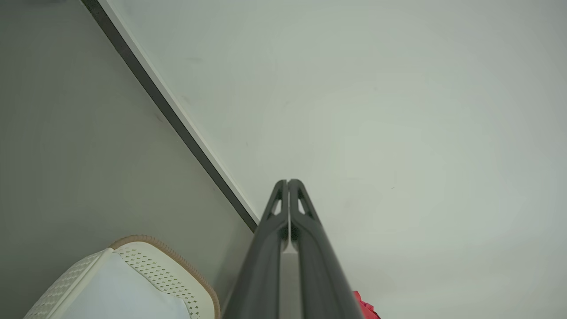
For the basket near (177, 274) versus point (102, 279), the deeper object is the basket near (177, 274).
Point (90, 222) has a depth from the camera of 0.424 m.
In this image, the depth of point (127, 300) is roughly 0.396 m.
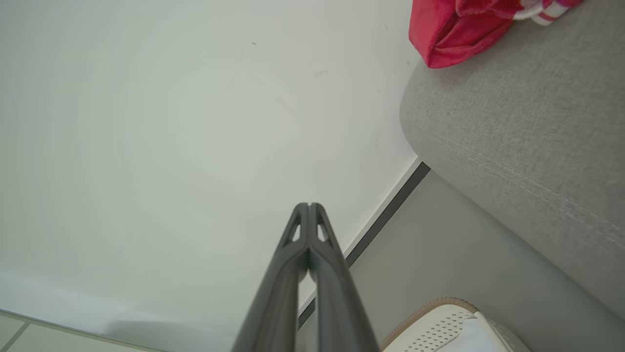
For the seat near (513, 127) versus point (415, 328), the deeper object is point (415, 328).
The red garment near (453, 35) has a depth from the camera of 0.223 m.
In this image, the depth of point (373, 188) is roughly 0.748 m.
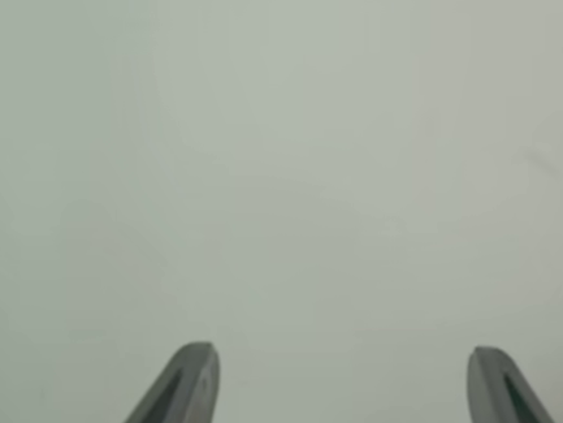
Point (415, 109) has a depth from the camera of 0.635 m.
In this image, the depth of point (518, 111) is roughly 0.612 m.
